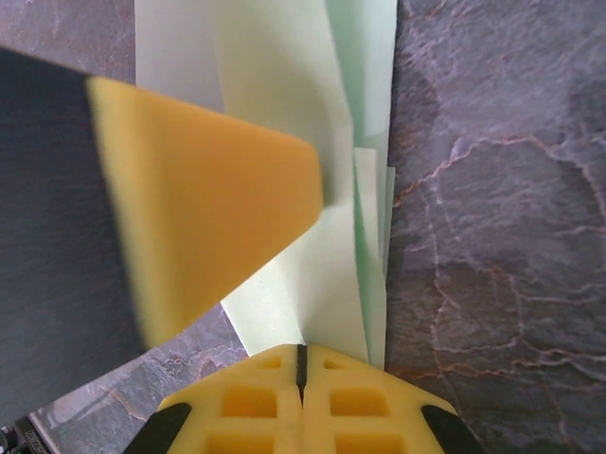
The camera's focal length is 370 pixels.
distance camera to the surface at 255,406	71mm
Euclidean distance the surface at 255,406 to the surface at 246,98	70mm
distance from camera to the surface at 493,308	64mm
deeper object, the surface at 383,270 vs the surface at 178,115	The surface at 383,270
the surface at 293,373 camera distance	74mm
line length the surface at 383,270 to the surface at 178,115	49mm
